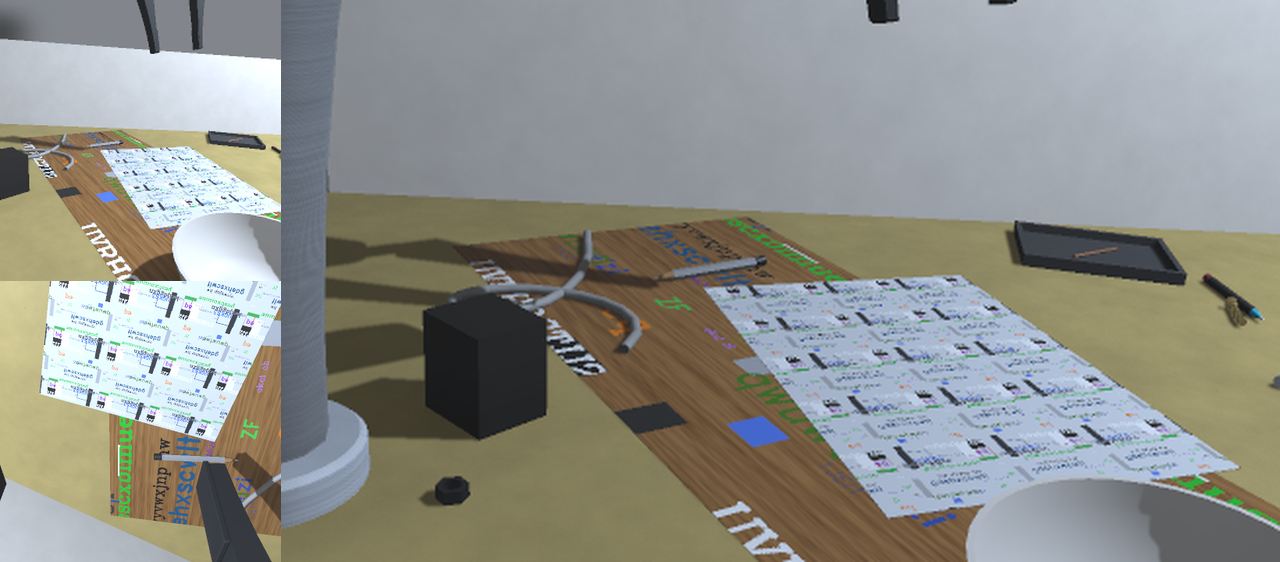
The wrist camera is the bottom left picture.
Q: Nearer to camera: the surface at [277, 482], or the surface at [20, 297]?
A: The surface at [20, 297].
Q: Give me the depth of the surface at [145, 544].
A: 70 centimeters.
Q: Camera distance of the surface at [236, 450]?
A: 37 centimeters.
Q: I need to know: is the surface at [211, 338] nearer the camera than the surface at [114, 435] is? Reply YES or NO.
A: YES.
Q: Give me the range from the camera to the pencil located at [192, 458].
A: 37 centimeters.
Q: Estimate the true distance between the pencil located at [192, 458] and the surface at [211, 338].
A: 14 centimeters.
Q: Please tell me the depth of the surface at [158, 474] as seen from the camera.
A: 40 centimeters.
